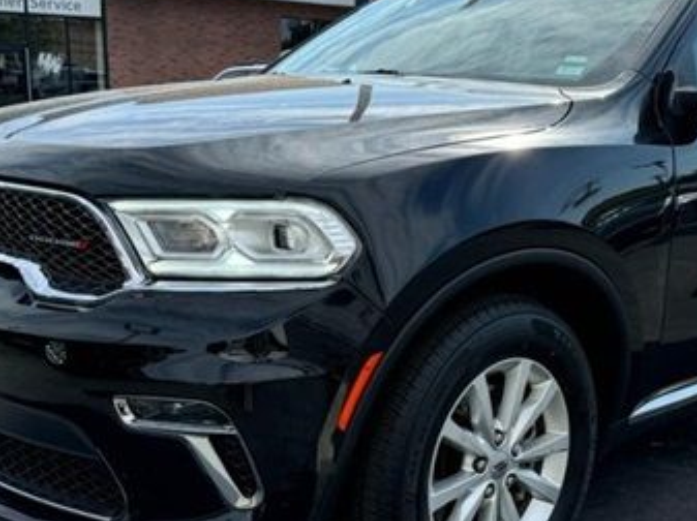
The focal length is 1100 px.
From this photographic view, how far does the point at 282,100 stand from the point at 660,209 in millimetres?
1109

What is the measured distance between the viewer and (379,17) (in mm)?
4365

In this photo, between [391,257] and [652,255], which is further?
[652,255]

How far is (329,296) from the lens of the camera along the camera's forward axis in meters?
2.33

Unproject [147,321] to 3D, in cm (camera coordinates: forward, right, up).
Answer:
(232, -42, -13)

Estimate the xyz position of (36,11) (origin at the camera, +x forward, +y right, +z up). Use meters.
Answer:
(26.85, -7.39, 5.91)

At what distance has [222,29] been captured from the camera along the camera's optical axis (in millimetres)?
30671

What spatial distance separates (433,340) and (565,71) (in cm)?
115

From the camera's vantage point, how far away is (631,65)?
3.21m

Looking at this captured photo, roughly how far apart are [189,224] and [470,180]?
2.22ft

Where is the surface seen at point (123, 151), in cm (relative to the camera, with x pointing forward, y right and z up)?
(249, -50, 24)

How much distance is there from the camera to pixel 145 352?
2.32m

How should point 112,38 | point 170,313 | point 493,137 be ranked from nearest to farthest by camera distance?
point 170,313
point 493,137
point 112,38

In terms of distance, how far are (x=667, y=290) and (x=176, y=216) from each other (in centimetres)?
152

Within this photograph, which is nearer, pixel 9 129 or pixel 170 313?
pixel 170 313

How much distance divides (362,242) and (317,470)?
1.66 ft

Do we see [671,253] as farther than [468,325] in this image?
Yes

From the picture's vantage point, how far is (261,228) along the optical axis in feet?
7.74

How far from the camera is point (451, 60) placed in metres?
3.64

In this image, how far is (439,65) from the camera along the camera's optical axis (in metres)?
3.65

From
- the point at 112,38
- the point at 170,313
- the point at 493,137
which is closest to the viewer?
the point at 170,313

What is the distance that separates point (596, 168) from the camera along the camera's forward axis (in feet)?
9.52

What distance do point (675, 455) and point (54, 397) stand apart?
8.55 feet
